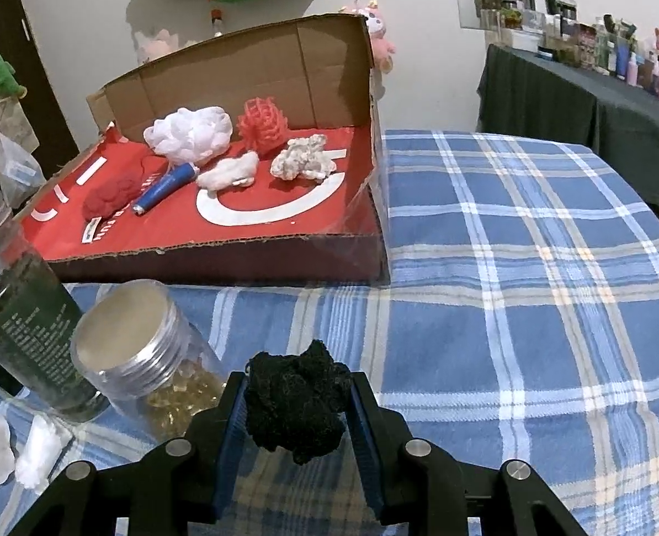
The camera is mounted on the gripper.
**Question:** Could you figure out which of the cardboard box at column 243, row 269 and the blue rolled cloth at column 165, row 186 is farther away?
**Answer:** blue rolled cloth

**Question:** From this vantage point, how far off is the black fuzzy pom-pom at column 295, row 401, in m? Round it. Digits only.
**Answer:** 0.09

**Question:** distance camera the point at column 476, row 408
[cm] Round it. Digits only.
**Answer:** 13

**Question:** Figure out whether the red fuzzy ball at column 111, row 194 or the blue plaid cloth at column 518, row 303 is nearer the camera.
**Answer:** blue plaid cloth

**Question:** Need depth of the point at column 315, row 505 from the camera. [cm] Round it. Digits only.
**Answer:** 11

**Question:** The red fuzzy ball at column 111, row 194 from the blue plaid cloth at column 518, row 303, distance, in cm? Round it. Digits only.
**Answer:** 38

